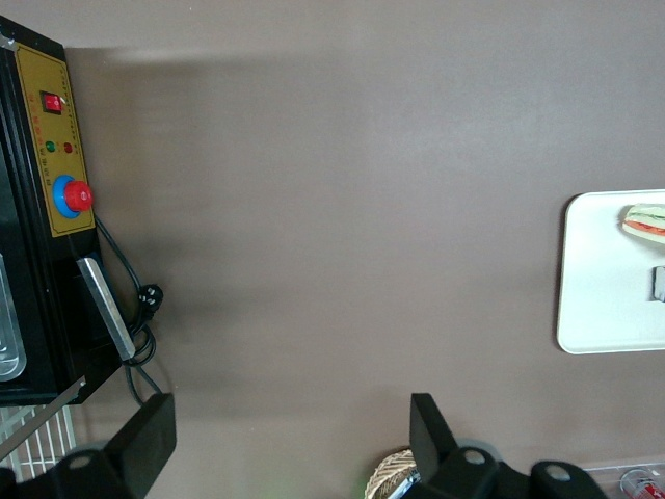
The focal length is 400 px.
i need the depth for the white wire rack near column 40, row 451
Maybe 24.8 in.
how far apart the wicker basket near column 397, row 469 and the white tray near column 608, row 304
It's about 16.9 in.
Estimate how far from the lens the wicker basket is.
It's roughly 25.5 in from the lens.
